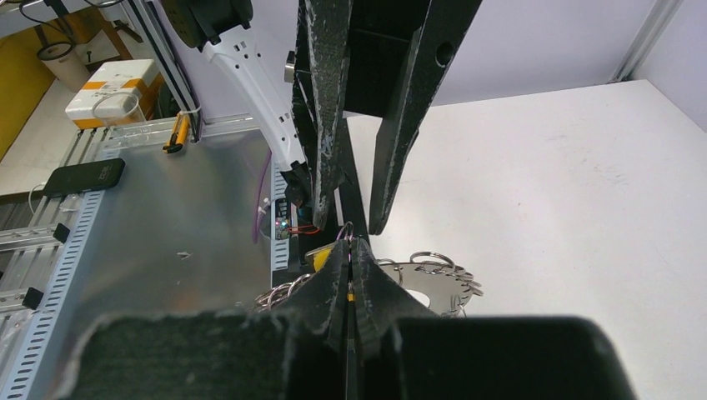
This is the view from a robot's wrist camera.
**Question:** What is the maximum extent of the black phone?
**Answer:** 15.7 centimetres

